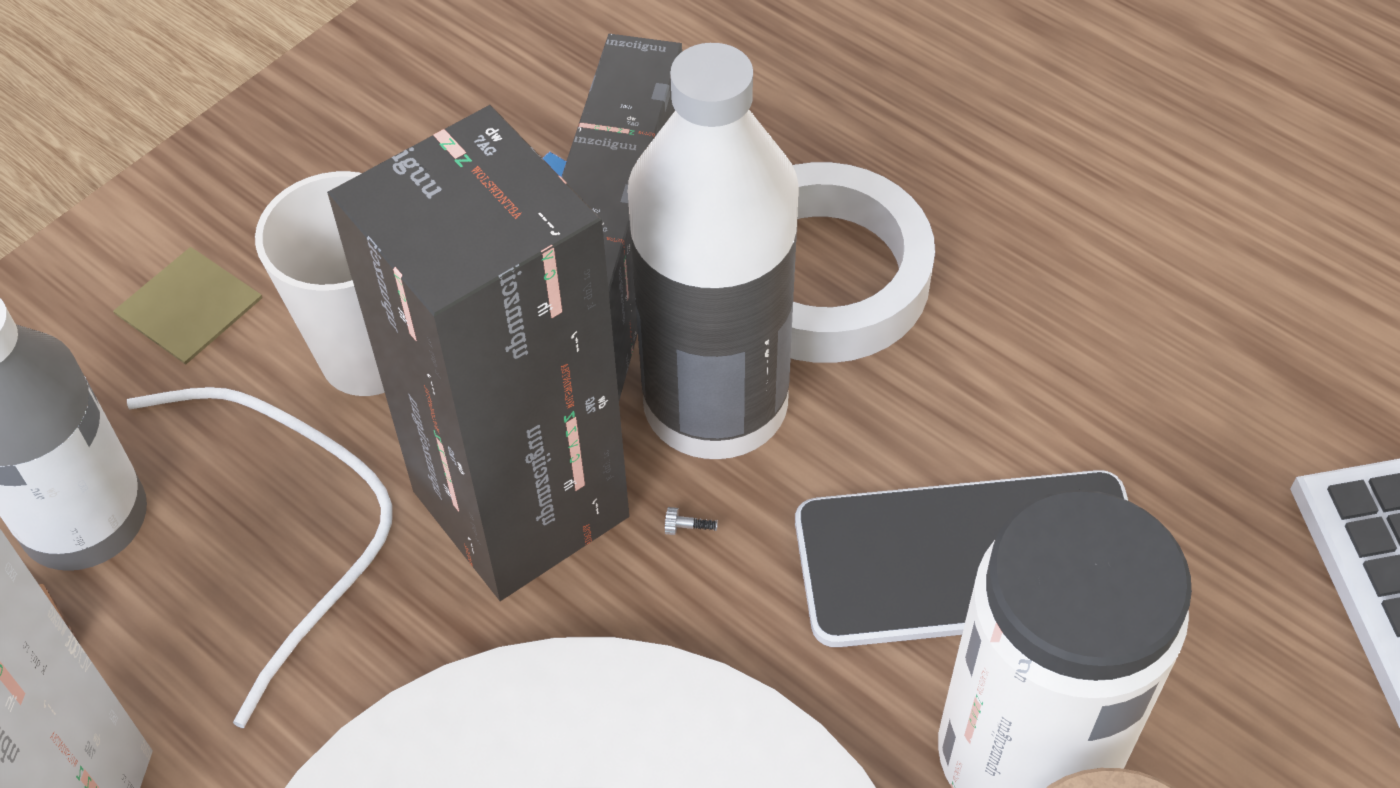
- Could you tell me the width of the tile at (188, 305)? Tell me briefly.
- About 4.9 centimetres.
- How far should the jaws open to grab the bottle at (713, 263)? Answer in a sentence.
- I'd estimate 6.5 centimetres.
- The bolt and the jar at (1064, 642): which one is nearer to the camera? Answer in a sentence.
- The jar is closer.
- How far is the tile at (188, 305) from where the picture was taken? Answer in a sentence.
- It's 82.8 centimetres away.
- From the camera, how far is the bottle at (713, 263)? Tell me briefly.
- 66.2 centimetres, roughly.
